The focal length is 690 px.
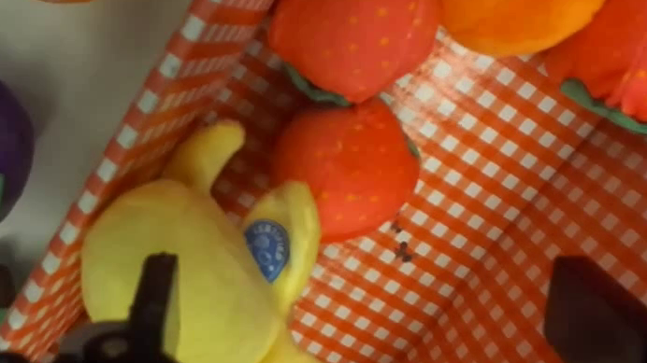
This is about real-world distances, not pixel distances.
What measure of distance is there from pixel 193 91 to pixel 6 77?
106 mm

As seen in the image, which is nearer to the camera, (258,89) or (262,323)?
(262,323)

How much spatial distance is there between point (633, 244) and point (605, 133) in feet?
0.169

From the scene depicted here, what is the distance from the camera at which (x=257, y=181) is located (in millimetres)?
275

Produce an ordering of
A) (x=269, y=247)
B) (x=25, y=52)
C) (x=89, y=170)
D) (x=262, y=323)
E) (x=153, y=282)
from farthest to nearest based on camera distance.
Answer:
(x=89, y=170)
(x=25, y=52)
(x=269, y=247)
(x=262, y=323)
(x=153, y=282)

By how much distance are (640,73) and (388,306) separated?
0.136m

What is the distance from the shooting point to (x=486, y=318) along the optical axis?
0.930 ft

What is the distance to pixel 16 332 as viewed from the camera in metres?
0.183

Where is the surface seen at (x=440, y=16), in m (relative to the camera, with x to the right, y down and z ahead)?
(0.035, -0.051, 0.220)

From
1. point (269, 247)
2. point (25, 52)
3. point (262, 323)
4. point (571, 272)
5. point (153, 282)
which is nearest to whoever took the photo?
point (153, 282)

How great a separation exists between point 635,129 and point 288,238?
0.391 ft

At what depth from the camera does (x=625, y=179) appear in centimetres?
26.1

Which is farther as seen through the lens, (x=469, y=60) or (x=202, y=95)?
(x=469, y=60)

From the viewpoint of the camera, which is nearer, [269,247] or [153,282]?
[153,282]

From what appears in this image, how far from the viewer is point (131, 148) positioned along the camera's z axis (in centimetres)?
16.9

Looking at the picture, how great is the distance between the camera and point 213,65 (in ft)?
0.650

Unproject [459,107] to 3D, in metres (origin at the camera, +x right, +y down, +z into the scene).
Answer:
(0.051, -0.028, 0.272)

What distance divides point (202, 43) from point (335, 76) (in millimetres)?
58

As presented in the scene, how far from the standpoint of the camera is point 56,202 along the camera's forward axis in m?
0.276

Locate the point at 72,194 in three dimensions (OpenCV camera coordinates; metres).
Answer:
(-0.105, 0.005, 0.275)

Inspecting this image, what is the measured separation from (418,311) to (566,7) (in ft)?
0.474

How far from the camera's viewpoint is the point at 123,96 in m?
0.262

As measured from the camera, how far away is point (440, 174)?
11.12 inches
